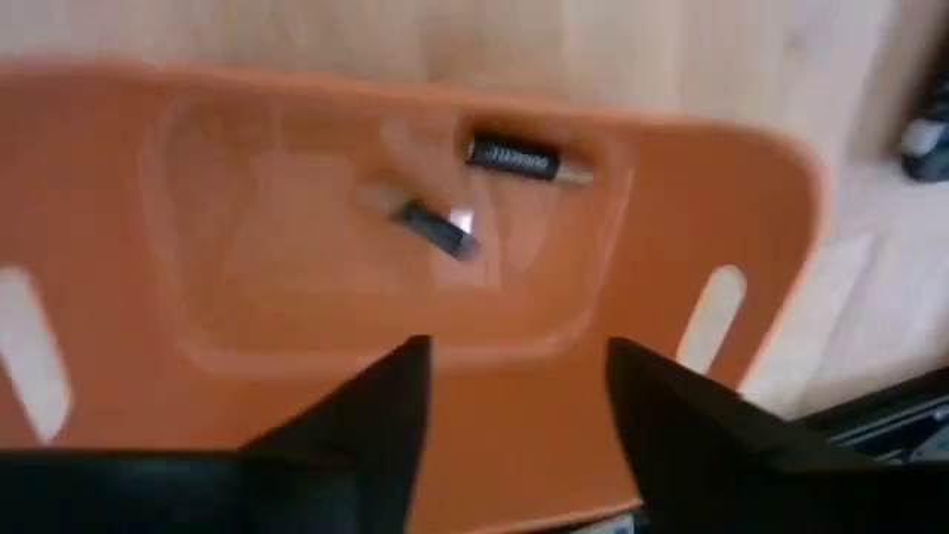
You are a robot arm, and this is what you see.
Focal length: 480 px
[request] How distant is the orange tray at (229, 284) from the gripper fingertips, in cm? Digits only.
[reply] 12.2
